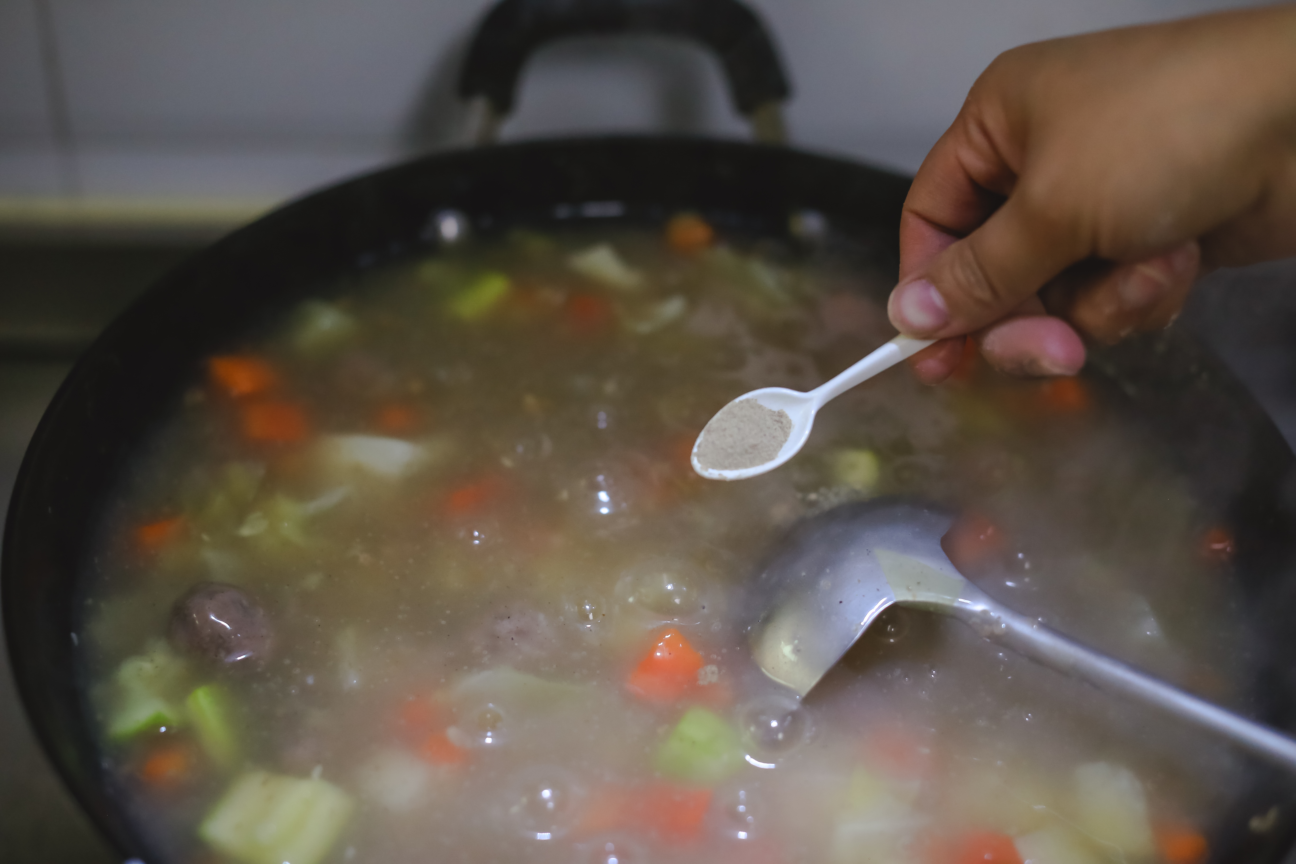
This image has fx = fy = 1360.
> Quick check: how far is the white plastic spoon at [797, 411] from the orange carrot piece at [666, 670]? Give it in millimetres.
76 mm
> Depth comparison between pixel [1096, 401] and the white plastic spoon: which is farther?
pixel [1096, 401]
> How long would a straight line from pixel [1163, 736] to pixel [506, 194] be? Give it in millimetres.
272 mm
